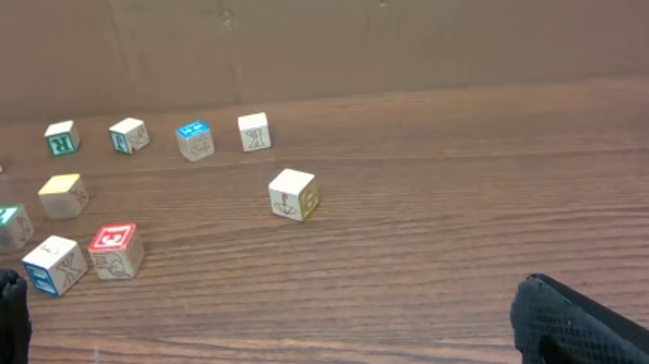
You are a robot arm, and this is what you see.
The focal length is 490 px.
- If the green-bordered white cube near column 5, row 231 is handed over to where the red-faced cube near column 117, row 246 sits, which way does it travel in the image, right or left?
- right
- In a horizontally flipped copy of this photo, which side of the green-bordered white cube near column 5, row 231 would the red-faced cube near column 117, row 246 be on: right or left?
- left
